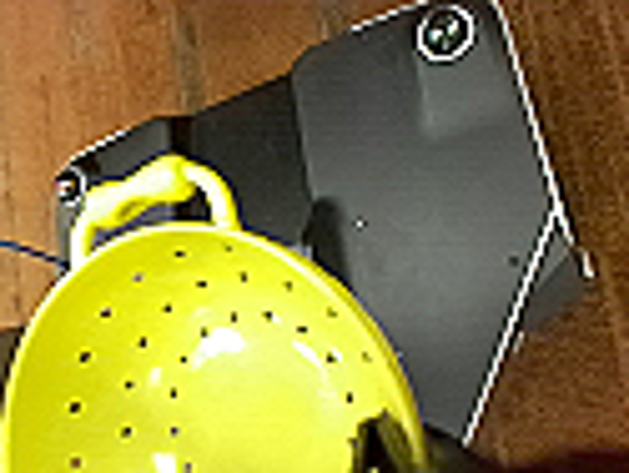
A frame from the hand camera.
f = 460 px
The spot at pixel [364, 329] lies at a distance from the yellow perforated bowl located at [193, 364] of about 6 cm.
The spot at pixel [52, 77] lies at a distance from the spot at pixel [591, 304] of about 123 cm.
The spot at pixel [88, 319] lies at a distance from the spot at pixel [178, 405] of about 4 cm.
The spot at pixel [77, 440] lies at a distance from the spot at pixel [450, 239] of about 34 cm.
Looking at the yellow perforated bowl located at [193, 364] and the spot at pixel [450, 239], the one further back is the spot at pixel [450, 239].
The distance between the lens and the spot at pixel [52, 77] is 111 cm.
